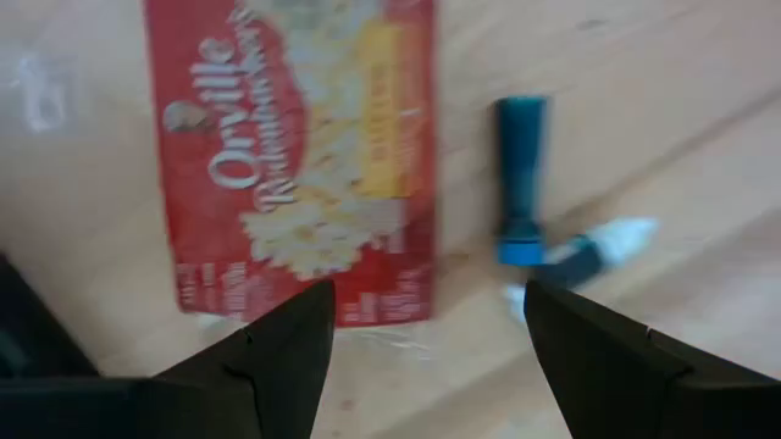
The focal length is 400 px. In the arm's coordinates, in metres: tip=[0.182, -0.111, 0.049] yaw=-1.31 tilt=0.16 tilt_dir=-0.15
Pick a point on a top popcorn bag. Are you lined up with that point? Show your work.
Top popcorn bag: pixel (294, 90)
Spot straight below the gripper: (411, 246)
Error right in the image ≈ -0.043 m
Error up in the image ≈ 0.059 m
Image right, in the arm's axes = (cos(yaw), sin(yaw)) = (cos(-1.31), sin(-1.31)) = (0.258, -0.966)
Image up, in the arm's axes = (-sin(yaw), cos(yaw)) = (0.966, 0.258)
Move = error right × image right + error up × image up = -0.043 × (0.258, -0.966) + 0.059 × (0.966, 0.258) = (0.046, 0.057) m
Target = tip + move = (0.182, -0.111) + (0.046, 0.057) = (0.228, -0.054) m
Distance to move = √(0.046² + 0.057²) = 0.073 m
Lined up (within 0.02 m)? 0.073 ≥ 0.02, so no
